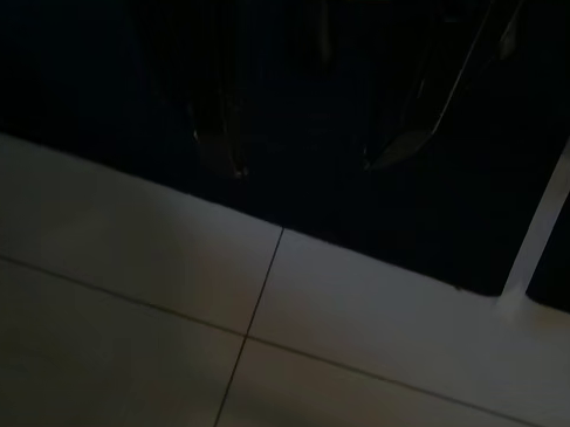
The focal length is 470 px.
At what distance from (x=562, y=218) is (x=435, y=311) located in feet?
0.656

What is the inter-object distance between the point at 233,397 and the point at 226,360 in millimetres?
60

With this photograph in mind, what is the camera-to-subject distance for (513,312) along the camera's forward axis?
2.077 feet

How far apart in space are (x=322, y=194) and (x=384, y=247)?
108mm

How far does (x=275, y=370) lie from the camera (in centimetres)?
65.7

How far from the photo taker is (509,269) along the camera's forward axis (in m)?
0.620

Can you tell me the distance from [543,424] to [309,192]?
18.91 inches

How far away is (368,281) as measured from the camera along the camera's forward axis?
62.6 centimetres

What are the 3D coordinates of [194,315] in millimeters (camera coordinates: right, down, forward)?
(-125, 141, 640)

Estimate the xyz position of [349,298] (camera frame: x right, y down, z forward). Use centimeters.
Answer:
(8.7, 11.6, 63.1)

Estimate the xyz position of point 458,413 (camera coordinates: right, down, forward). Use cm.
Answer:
(25.0, 28.9, 67.3)

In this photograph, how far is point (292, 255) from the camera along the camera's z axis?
61.9cm

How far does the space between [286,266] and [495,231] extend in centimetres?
27.6

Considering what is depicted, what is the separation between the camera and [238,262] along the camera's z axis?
0.621m

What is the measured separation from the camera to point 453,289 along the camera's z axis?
627mm

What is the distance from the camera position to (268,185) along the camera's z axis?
59.8cm

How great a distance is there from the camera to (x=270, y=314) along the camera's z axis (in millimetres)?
637

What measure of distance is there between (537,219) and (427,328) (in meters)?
0.201
